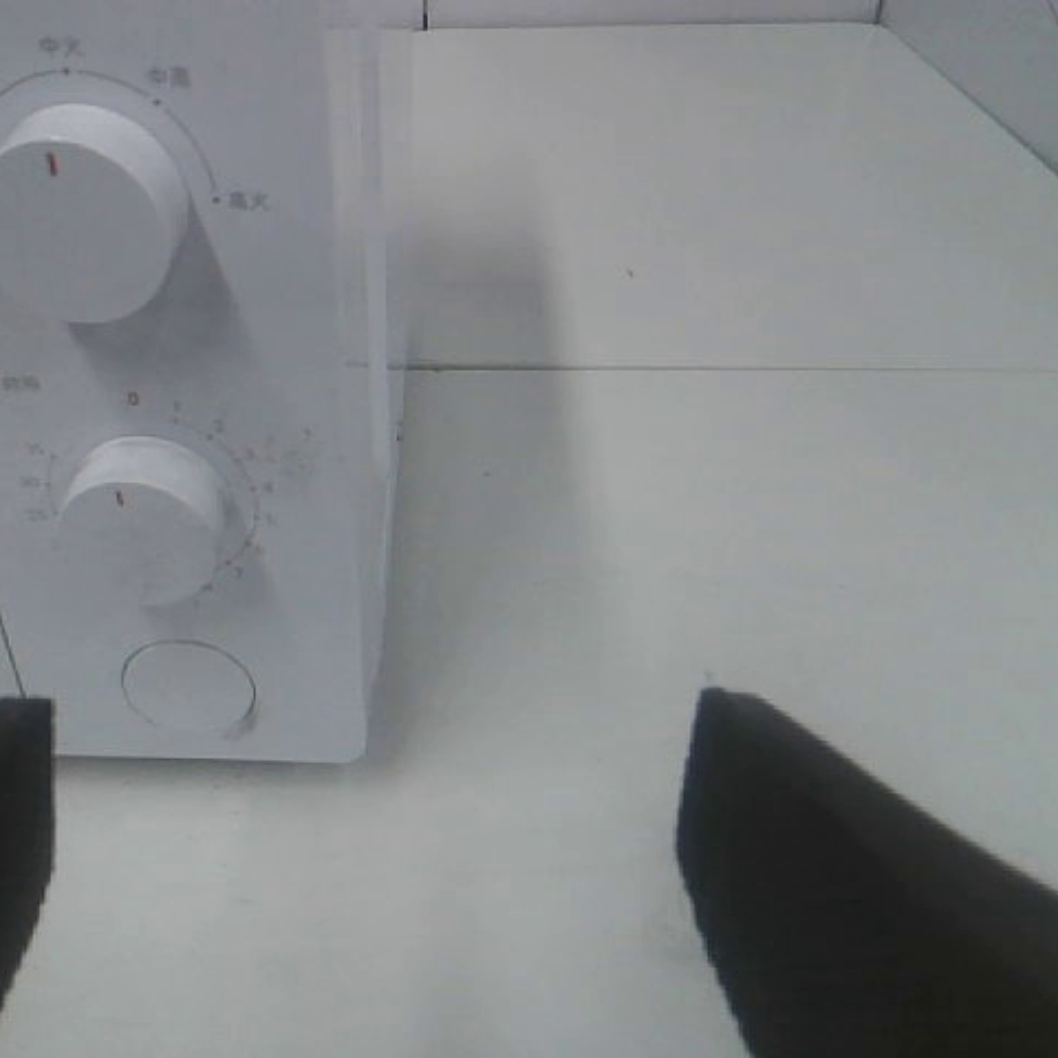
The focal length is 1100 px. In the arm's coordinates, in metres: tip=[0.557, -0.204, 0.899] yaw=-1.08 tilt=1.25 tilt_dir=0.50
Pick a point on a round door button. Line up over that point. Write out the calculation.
Round door button: at (186, 688)
Going straight down, the gripper lands: below the picture
Offset right in the picture ≈ -0.046 m
Offset up in the picture ≈ 0.120 m
Picture right, in the arm's axes = (cos(yaw), sin(yaw)) = (cos(-1.08), sin(-1.08)) = (0.471, -0.882)
Picture up, in the arm's axes = (-sin(yaw), cos(yaw)) = (0.882, 0.471)
Move = offset right × picture right + offset up × picture up = -0.046 × (0.471, -0.882) + 0.120 × (0.882, 0.471) = (0.084, 0.097) m
New position = tip + move = (0.557, -0.204) + (0.084, 0.097) = (0.641, -0.107) m
Length of the move = √(0.084² + 0.097²) = 0.128 m
Lined up already (within 0.02 m)? 0.128 ≥ 0.02, so no
